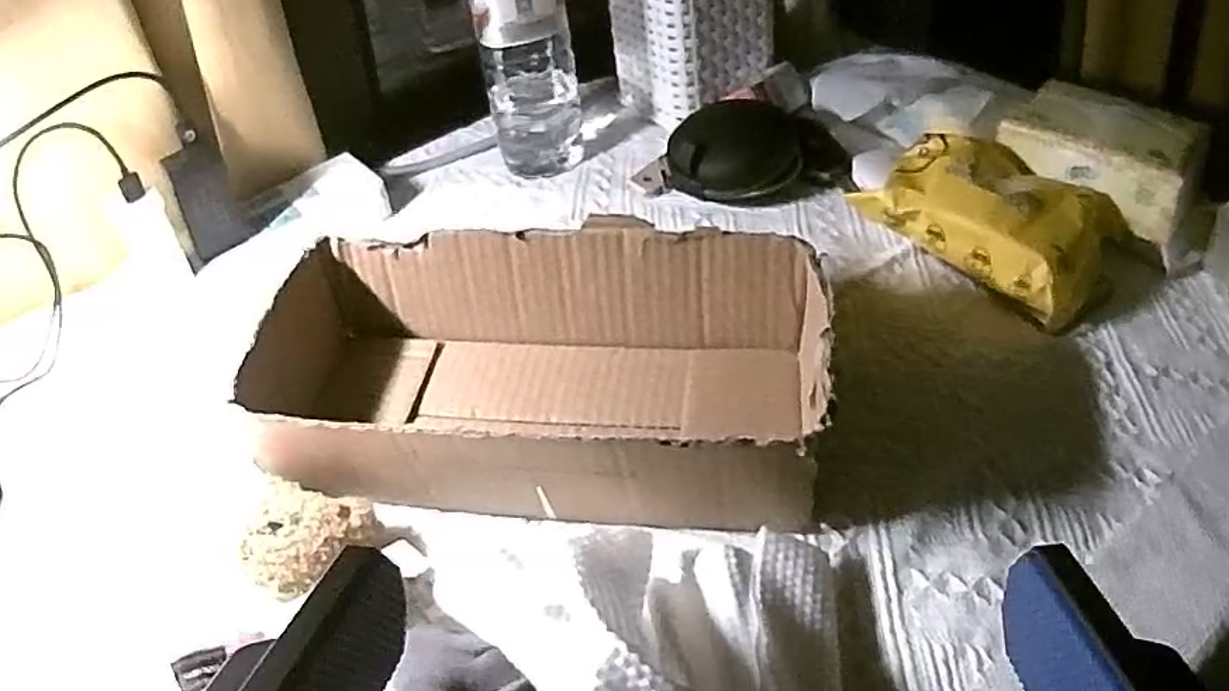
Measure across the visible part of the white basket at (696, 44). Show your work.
Actual size ≈ 11.9 cm
Edge pixels: (615, 55), (771, 32)
Size in the image = √((771 - 615)² + (55 - 32)²) = 158 px
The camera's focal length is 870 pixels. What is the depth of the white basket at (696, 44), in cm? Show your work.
Distance = focal length · actual size / size in the image = 870 · 11.9 / 158 = 65.5 cm
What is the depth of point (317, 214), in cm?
53.6
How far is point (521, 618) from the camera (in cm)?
27.0
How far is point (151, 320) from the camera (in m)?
0.476
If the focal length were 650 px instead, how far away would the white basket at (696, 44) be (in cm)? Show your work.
Distance = focal length · actual size / size in the image = 650 · 11.9 / 158 = 49.0 cm
